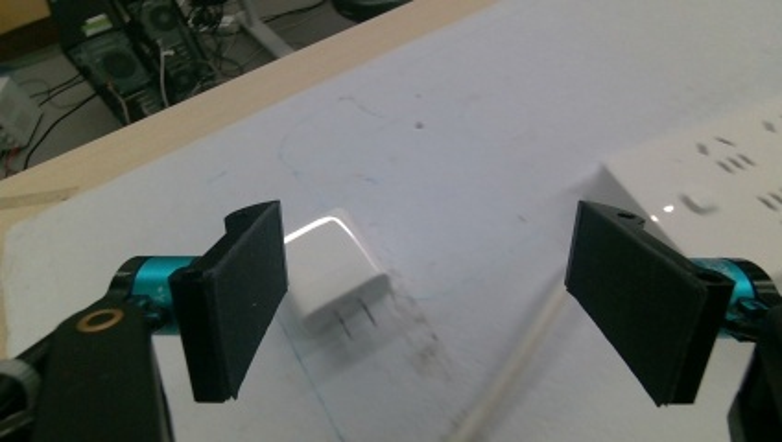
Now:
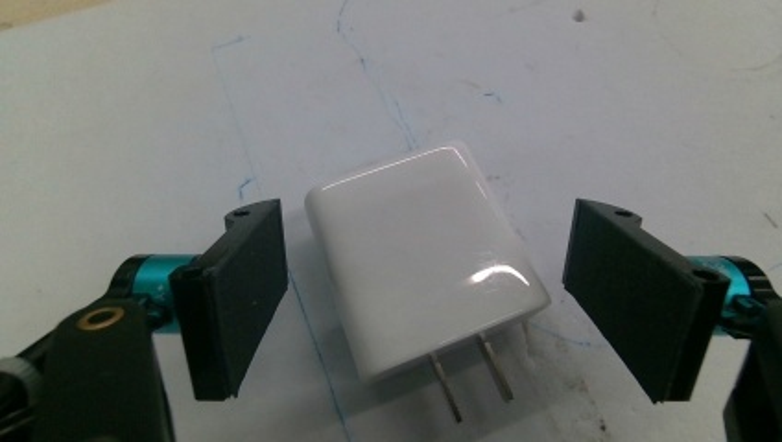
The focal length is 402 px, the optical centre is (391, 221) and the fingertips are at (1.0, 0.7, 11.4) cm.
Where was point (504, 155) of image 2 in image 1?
[378, 211]
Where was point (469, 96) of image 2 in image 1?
[358, 182]
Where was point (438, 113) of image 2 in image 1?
[340, 195]
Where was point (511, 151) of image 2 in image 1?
[382, 208]
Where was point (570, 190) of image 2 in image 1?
[414, 223]
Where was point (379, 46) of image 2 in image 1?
[305, 163]
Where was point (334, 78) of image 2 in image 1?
[280, 185]
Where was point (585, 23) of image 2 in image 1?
[422, 128]
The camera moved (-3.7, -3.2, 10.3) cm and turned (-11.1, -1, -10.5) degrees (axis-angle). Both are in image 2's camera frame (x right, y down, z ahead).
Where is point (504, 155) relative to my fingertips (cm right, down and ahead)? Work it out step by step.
In image 1: (378, 211)
Lens distortion: small
Without the rotation = (378, 211) rotated by (11.1, 1, 10.5) degrees = (394, 131)
Parallax in x = 394 - 504 = -110 px
Pixels from centre = 394 - 391 = 3 px
Depth = (focal length · move right - pixels from centre · move ahead) / parallax = (402 · (-3.7) - 3 · 10.3) / (-110) = (-1487.4 - 30.9) / (-110) = -1518.3 / (-110) = 13.8 cm
Right of the camera = (x - centre x) · depth / focal length = (504 - 391) · 13.8 / 402 = 3.9 cm
Down from the camera = (y - centre y) · depth / focal length = (155 - 221) · 13.8 / 402 = -2.3 cm
From the fingertips = (right, down, depth) - fingertips = (3.9, -2.3, 13.8) - (1.0, 0.7, 11.4) = (2.9, -3.0, 2.4) cm
Between the fingers? no
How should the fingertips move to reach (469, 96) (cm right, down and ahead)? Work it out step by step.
In image 1: (358, 182)
Lens distortion: small
Without the rotation = (358, 182) rotated by (11.1, 1, 10.5) degrees = (379, 96)
Parallax in x = 379 - 469 = -90 px
Pixels from centre = 379 - 391 = -12 px
Depth = (focal length · move right - pixels from centre · move ahead) / parallax = (402 · (-3.7) - (-12) · 10.3) / (-90) = (-1487.4 - (-123.6)) / (-90) = -1363.8 / (-90) = 15.2 cm
Right of the camera = (x - centre x) · depth / focal length = (469 - 391) · 15.2 / 402 = 2.9 cm
Down from the camera = (y - centre y) · depth / focal length = (96 - 221) · 15.2 / 402 = -4.7 cm
From the fingertips = (right, down, depth) - fingertips = (2.9, -4.7, 15.2) - (1.0, 0.7, 11.4) = (1.9, -5.4, 3.8) cm
Between the fingers? no
